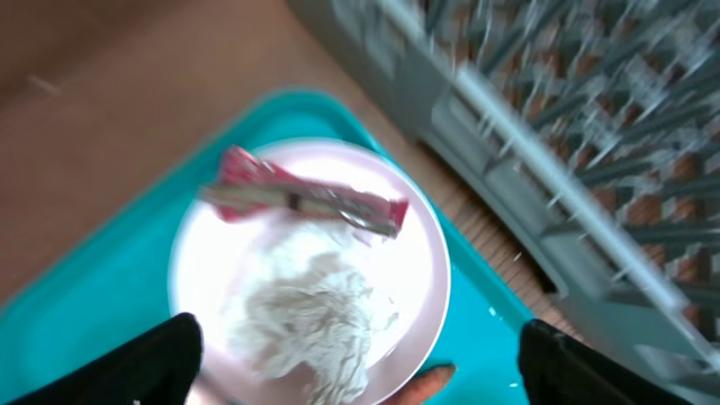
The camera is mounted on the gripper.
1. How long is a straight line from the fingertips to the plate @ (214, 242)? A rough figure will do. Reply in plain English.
The gap between the jaw tips and the plate @ (214, 242) is about 20 cm.
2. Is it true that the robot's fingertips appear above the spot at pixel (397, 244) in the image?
No.
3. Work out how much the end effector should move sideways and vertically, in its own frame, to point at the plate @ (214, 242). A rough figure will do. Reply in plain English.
In gripper coordinates, pointing the fingers straight at the plate @ (214, 242) calls for a shift of 10 cm left and 7 cm down.
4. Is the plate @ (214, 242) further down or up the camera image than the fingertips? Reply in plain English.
In the camera image, the plate @ (214, 242) appears further up.
